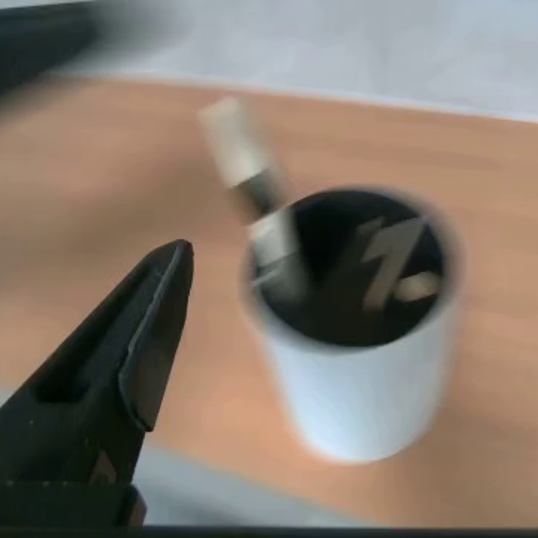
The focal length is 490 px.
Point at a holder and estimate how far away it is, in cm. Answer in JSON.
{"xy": [362, 374], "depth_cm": 31.4}
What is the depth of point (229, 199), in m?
0.70
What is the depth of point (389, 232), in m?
0.36
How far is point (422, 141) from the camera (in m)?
0.74
